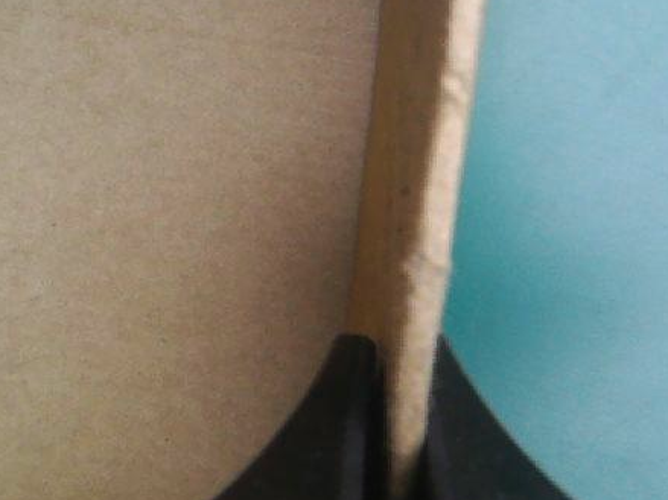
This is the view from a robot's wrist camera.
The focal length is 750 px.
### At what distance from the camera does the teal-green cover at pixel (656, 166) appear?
The camera is 179 millimeters from the teal-green cover at pixel (656, 166).

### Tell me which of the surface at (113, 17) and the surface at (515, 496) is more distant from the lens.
That would be the surface at (113, 17).

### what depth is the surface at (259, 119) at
The depth is 185 millimeters.

